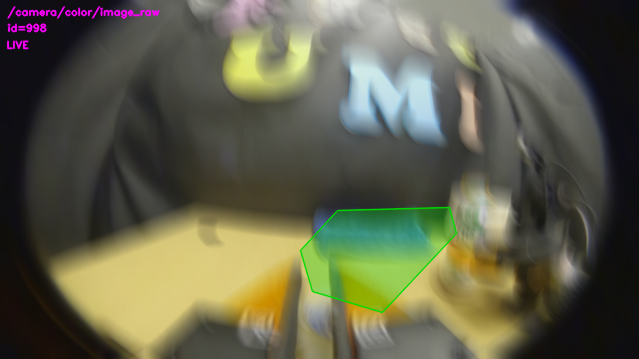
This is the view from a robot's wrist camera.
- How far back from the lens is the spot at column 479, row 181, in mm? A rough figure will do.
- 622 mm
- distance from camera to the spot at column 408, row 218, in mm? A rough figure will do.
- 658 mm
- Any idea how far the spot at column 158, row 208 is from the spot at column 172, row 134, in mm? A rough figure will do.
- 325 mm
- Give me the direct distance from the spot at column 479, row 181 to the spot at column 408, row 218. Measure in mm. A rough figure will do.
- 383 mm
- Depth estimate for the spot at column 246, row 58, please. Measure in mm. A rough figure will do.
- 576 mm
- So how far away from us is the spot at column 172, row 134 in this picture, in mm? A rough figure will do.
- 543 mm
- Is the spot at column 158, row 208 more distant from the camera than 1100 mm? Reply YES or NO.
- NO
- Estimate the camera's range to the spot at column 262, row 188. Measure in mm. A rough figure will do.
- 609 mm
